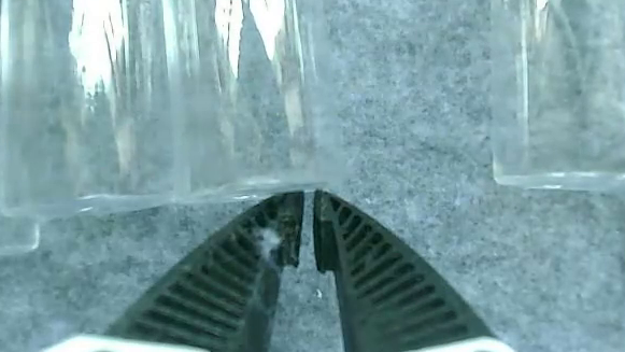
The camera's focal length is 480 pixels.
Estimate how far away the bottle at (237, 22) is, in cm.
14.3
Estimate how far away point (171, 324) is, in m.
0.08
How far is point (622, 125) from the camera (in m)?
0.14
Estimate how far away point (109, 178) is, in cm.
14.3
